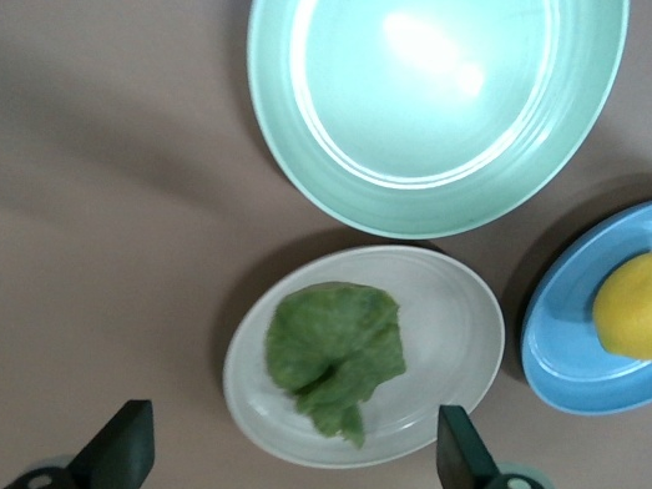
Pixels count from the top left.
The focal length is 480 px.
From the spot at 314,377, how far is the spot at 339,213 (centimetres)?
The distance is about 13.4 centimetres.
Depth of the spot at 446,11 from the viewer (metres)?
0.251 metres, roughly.
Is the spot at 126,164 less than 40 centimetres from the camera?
Yep
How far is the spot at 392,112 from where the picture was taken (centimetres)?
It's roughly 27.0 centimetres from the lens.
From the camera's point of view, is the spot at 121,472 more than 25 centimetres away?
Nope
